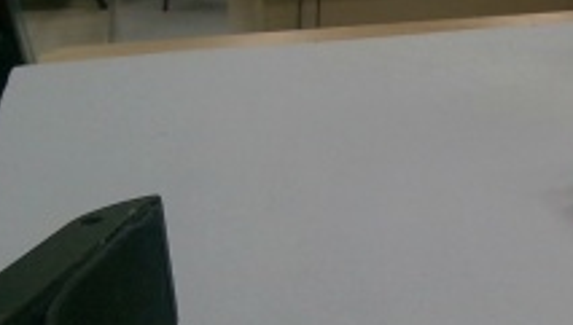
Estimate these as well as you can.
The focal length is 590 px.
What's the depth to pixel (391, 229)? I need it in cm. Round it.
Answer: about 24 cm
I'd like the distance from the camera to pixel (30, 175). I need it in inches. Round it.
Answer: about 11 in
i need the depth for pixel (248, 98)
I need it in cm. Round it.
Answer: about 36 cm
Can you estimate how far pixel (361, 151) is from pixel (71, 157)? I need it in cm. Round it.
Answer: about 14 cm
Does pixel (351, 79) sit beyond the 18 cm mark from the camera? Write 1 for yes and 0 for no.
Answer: 1
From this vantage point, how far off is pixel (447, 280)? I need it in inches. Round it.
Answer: about 8 in
